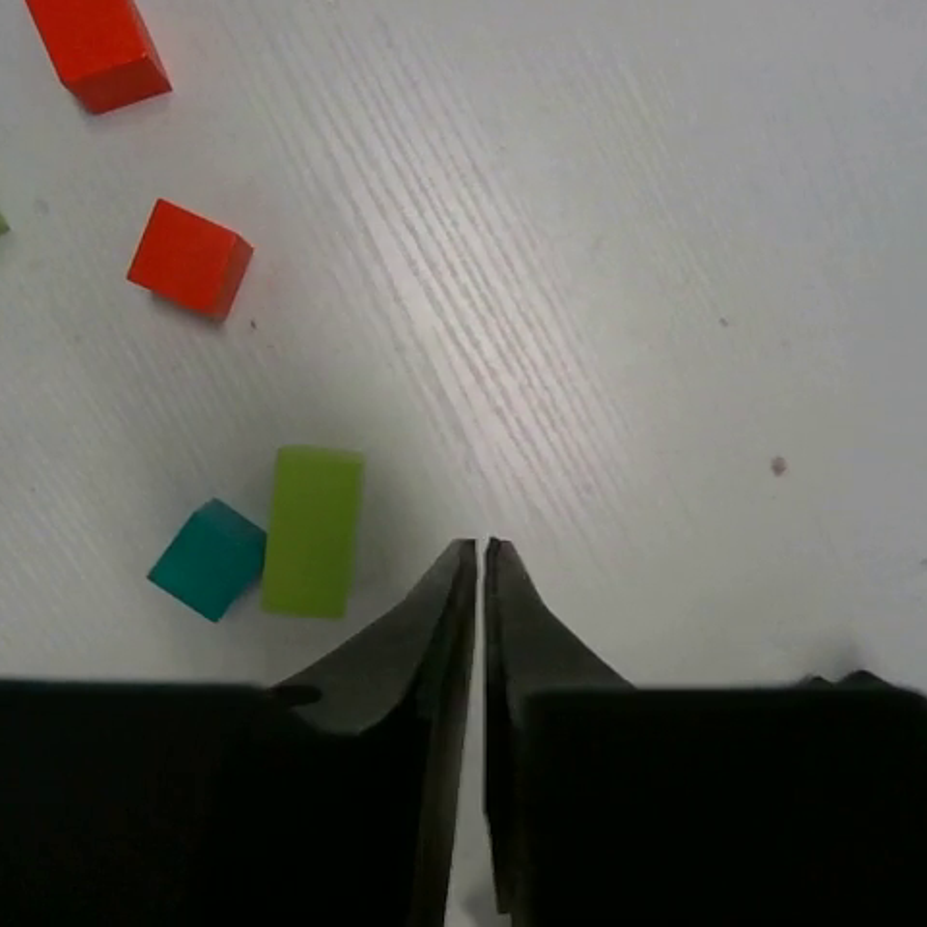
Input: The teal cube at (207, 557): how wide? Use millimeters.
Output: 26 mm
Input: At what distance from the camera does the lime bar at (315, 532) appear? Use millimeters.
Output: 227 mm
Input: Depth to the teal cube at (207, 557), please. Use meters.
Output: 0.224 m
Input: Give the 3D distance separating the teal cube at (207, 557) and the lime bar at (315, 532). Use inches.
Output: 1.3 in
